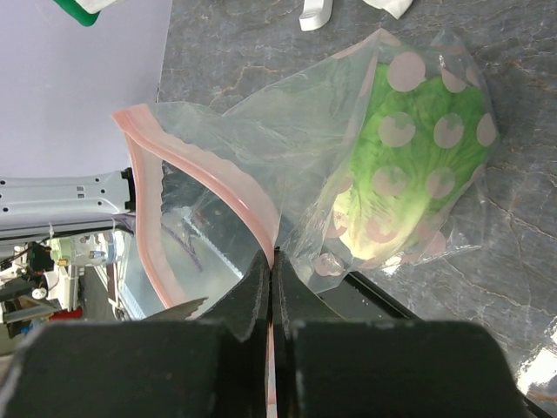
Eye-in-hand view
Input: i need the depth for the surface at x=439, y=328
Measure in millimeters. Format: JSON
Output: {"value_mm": 34}
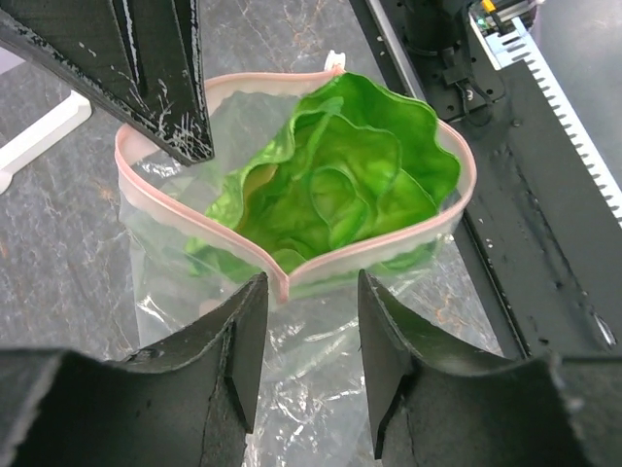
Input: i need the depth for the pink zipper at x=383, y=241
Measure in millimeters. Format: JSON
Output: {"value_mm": 155}
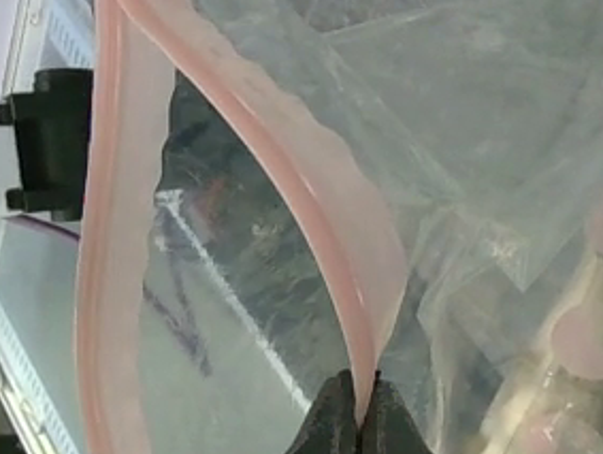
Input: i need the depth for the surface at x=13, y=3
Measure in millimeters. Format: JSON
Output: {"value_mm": 805}
